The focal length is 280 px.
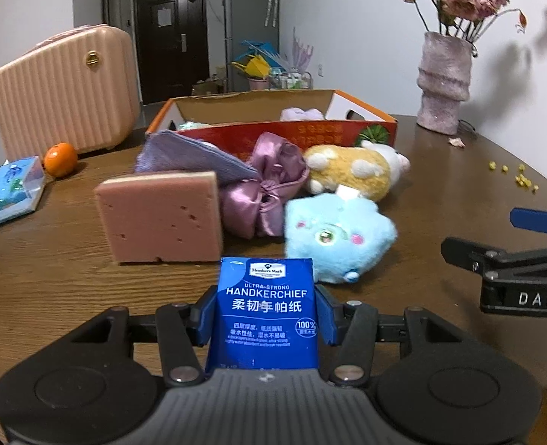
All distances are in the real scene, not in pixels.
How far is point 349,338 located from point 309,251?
0.411ft

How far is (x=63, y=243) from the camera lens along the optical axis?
24.7cm

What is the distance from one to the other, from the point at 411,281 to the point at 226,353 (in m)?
0.17

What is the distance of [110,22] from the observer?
257.9cm

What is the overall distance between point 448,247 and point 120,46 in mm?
545

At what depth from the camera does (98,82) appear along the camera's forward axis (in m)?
0.37

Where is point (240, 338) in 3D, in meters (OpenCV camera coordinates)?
(-0.015, 0.053, 0.122)

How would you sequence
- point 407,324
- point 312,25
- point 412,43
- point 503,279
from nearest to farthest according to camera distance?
point 407,324, point 503,279, point 412,43, point 312,25

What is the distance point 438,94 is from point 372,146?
0.38m

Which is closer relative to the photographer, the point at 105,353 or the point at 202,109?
the point at 105,353

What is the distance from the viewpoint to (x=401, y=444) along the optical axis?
0.04 meters

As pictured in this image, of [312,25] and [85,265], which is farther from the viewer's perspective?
[312,25]

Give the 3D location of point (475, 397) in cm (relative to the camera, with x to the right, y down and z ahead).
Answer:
(4.5, 3.9, 4.2)

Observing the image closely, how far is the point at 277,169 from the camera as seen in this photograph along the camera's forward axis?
27.6cm

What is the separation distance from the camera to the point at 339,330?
99 mm

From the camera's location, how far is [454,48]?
0.43 meters

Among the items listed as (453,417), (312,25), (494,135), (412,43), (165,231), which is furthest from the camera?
(312,25)

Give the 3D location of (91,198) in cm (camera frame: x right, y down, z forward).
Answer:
(-24.4, -3.2, 32.1)

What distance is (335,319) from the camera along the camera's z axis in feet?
0.34

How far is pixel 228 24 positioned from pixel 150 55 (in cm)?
212.3

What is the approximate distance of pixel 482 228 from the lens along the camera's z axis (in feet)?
0.89

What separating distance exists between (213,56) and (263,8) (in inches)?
76.65

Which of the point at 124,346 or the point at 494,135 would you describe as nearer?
the point at 124,346
